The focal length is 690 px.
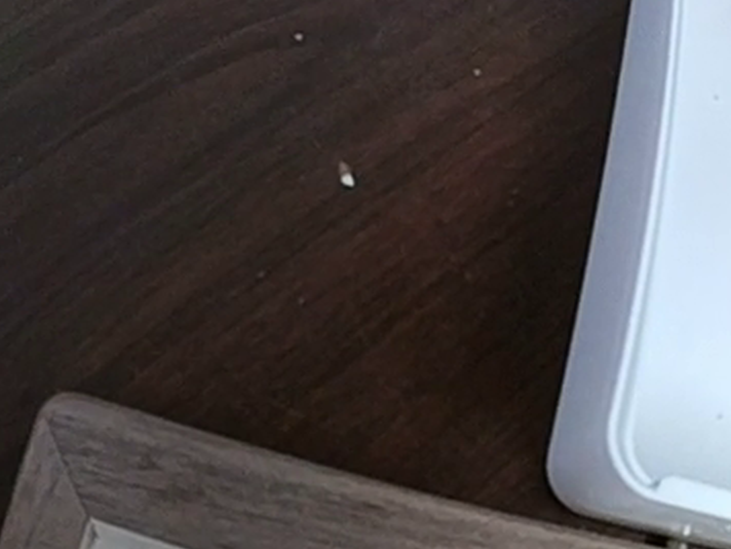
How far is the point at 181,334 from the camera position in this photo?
6.46 inches

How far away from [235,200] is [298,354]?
0.05 m

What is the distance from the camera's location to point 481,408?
16.0 centimetres

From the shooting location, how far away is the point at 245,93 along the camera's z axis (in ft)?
0.64

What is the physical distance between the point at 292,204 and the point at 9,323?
0.08 metres

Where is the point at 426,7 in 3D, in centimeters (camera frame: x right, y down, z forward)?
(1.8, -8.7, 21.3)

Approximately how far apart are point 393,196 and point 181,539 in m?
0.10

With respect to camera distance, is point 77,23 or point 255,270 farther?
point 77,23

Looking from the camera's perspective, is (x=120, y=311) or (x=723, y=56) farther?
(x=723, y=56)

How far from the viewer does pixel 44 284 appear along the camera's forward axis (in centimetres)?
16.8

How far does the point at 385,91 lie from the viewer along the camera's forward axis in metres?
0.20

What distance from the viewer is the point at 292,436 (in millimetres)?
155

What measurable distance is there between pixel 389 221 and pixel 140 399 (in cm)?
7.6

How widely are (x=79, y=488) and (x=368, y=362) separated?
72 millimetres

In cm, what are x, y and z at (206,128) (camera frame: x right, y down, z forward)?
(-4.5, -4.1, 18.9)

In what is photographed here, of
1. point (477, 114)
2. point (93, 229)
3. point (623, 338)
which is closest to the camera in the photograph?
point (623, 338)

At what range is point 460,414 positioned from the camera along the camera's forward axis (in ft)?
0.52

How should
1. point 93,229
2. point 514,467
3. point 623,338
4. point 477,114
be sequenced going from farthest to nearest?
1. point 477,114
2. point 93,229
3. point 514,467
4. point 623,338

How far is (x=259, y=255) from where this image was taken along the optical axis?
6.83 inches

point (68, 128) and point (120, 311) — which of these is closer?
point (120, 311)

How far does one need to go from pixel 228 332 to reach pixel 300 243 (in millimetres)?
29

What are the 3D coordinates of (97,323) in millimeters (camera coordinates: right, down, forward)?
(-67, 11, 164)

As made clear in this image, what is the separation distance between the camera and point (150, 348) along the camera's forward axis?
162 millimetres
